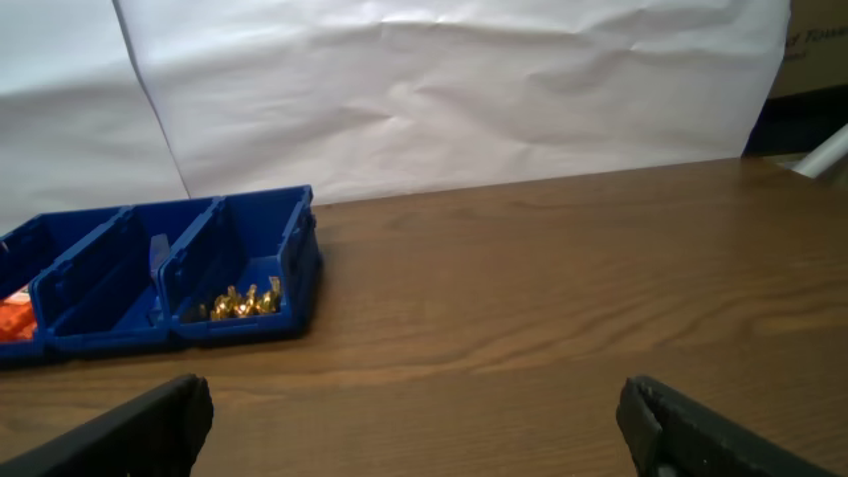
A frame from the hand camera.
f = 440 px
the depth at the gold candies at (244, 304)?
(A) 15.7 in
(B) 32.4 in
(A) 15.7 in

Tell me the sideways offset of the tray at (298, 259) relative to the end effector.
(A) 4.5 in to the right
(B) 4.5 in to the left
(B) 4.5 in to the left

For alignment with the gold candies at (244, 304), is a left correction of the hand required?
(A) No
(B) Yes
(B) Yes

If the end effector travels 6 in straight along where it's pointed, does it stop short of the tray at (298, 259)?
(A) No
(B) Yes
(B) Yes

